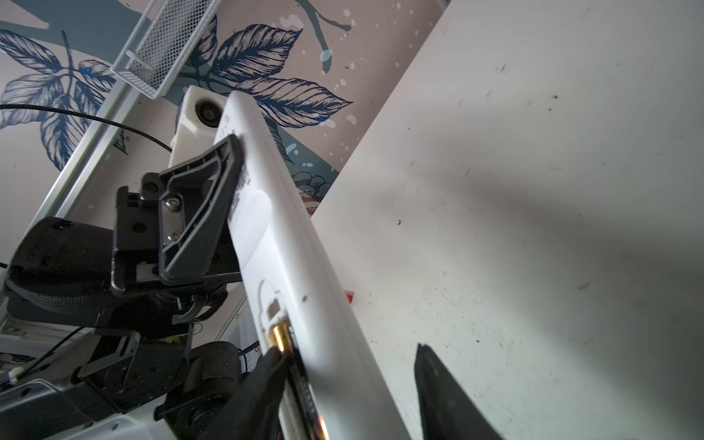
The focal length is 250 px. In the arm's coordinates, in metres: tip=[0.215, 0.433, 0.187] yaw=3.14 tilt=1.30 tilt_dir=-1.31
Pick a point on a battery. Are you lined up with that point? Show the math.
Battery: at (292, 349)
Where the gripper would land if it went straight down: (348, 357)
Error right in the picture ≈ -0.012 m
Error up in the picture ≈ 0.001 m
Picture right, in the arm's axes = (cos(yaw), sin(yaw)) = (cos(3.14), sin(3.14)) = (-1.000, 0.002)
Picture up, in the arm's axes = (-sin(yaw), cos(yaw)) = (-0.002, -1.000)
Move = error right * picture right + error up * picture up = -0.012 * (-1.000, 0.002) + 0.001 * (-0.002, -1.000) = (0.012, -0.001) m
New position = tip + move = (0.215, 0.433) + (0.012, -0.001) = (0.227, 0.432) m
Distance to move = sqrt(0.012^2 + (-0.001)^2) = 0.012 m
Lined up (within 0.02 m)? 0.012 < 0.02, so yes
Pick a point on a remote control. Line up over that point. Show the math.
Remote control: at (289, 236)
Where the gripper would land if it went straight down: (348, 357)
Error right in the picture ≈ 0.002 m
Error up in the picture ≈ 0.034 m
Picture right, in the arm's axes = (cos(yaw), sin(yaw)) = (cos(3.14), sin(3.14)) = (-1.000, 0.002)
Picture up, in the arm's axes = (-sin(yaw), cos(yaw)) = (-0.002, -1.000)
Move = error right * picture right + error up * picture up = 0.002 * (-1.000, 0.002) + 0.034 * (-0.002, -1.000) = (-0.002, -0.034) m
New position = tip + move = (0.215, 0.433) + (-0.002, -0.034) = (0.213, 0.399) m
Distance to move = sqrt((-0.002)^2 + (-0.034)^2) = 0.034 m
Lined up already (within 0.02 m)? 0.034 >= 0.02, so no
